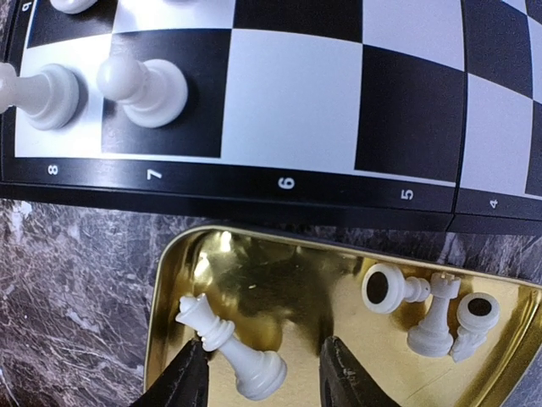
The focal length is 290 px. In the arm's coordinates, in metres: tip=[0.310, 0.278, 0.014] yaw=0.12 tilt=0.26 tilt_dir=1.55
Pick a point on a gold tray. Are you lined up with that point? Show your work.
Gold tray: at (289, 290)
Spot straight below the gripper: (264, 351)
Gap right in the picture ≈ 0.008 m
Gap up in the picture ≈ 0.025 m
Picture right, in the arm's axes = (cos(yaw), sin(yaw)) = (cos(0.12), sin(0.12)) = (0.993, 0.120)
Picture up, in the arm's axes = (-sin(yaw), cos(yaw)) = (-0.120, 0.993)
Move = gap right × picture right + gap up × picture up = 0.008 × (0.993, 0.120) + 0.025 × (-0.120, 0.993) = (0.005, 0.026) m
Target = tip + move = (0.310, 0.278) + (0.005, 0.026) = (0.315, 0.304) m
Distance to move = √(0.005² + 0.026²) = 0.026 m
Lined up (within 0.02 m)? 0.026 ≥ 0.02, so no
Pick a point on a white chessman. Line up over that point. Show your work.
White chessman: at (260, 370)
Spot straight below the gripper: (264, 351)
Gap right in the picture ≈ -0.002 m
Gap up in the picture ≈ 0.002 m
Picture right, in the arm's axes = (cos(yaw), sin(yaw)) = (cos(0.12), sin(0.12)) = (0.993, 0.120)
Picture up, in the arm's axes = (-sin(yaw), cos(yaw)) = (-0.120, 0.993)
Move = gap right × picture right + gap up × picture up = -0.002 × (0.993, 0.120) + 0.002 × (-0.120, 0.993) = (-0.002, 0.002) m
Target = tip + move = (0.310, 0.278) + (-0.002, 0.002) = (0.308, 0.280) m
Distance to move = √((-0.002)² + 0.002²) = 0.003 m
Lined up already (within 0.02 m)? 0.003 < 0.02, so yes
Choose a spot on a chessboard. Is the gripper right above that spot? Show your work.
Chessboard: at (375, 114)
Spot straight below the gripper: (264, 351)
Gap right in the picture ≈ 0.026 m
Gap up in the picture ≈ 0.077 m
Picture right, in the arm's axes = (cos(yaw), sin(yaw)) = (cos(0.12), sin(0.12)) = (0.993, 0.120)
Picture up, in the arm's axes = (-sin(yaw), cos(yaw)) = (-0.120, 0.993)
Move = gap right × picture right + gap up × picture up = 0.026 × (0.993, 0.120) + 0.077 × (-0.120, 0.993) = (0.017, 0.080) m
Target = tip + move = (0.310, 0.278) + (0.017, 0.080) = (0.327, 0.358) m
Distance to move = √(0.017² + 0.080²) = 0.082 m
Lined up (within 0.02 m)? 0.082 ≥ 0.02, so no
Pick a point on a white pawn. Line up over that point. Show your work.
White pawn: at (123, 86)
Spot straight below the gripper: (264, 351)
Gap right in the picture ≈ -0.024 m
Gap up in the picture ≈ 0.079 m
Picture right, in the arm's axes = (cos(yaw), sin(yaw)) = (cos(0.12), sin(0.12)) = (0.993, 0.120)
Picture up, in the arm's axes = (-sin(yaw), cos(yaw)) = (-0.120, 0.993)
Move = gap right × picture right + gap up × picture up = -0.024 × (0.993, 0.120) + 0.079 × (-0.120, 0.993) = (-0.033, 0.076) m
Target = tip + move = (0.310, 0.278) + (-0.033, 0.076) = (0.277, 0.354) m
Distance to move = √((-0.033)² + 0.076²) = 0.083 m
Lined up already (within 0.02 m)? 0.083 ≥ 0.02, so no
